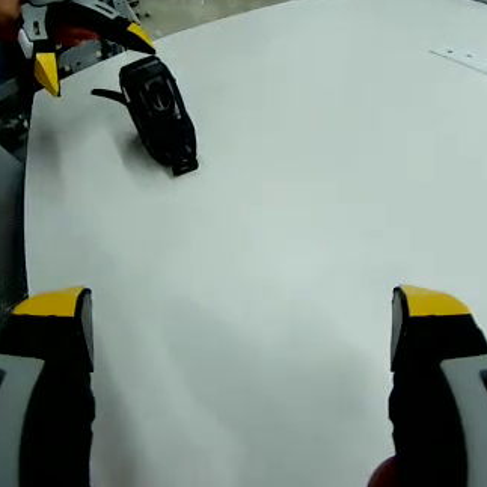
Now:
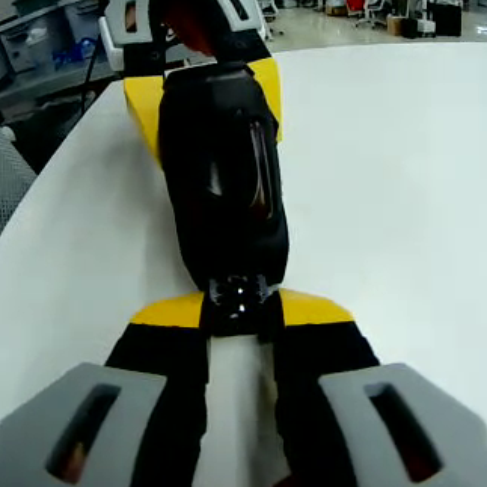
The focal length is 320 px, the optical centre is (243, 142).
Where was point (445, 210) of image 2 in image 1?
[277, 107]
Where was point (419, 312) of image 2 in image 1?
[268, 148]
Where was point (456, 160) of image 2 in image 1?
[285, 82]
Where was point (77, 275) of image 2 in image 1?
[94, 192]
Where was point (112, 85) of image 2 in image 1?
[38, 93]
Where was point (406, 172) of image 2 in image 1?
[254, 94]
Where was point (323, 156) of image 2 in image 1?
[204, 98]
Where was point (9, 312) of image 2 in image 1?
[62, 228]
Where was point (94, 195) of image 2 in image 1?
[77, 157]
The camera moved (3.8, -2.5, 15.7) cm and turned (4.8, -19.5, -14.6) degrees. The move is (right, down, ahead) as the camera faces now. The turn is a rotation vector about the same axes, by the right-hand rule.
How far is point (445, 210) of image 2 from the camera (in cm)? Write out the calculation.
Same point in image 1: (277, 107)
Lens distortion: too large to triangulate
Estimated depth ~ 15.5 cm
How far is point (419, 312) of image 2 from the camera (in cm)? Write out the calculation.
Same point in image 1: (268, 148)
Lens distortion: too large to triangulate
Estimated depth ~ 10.6 cm
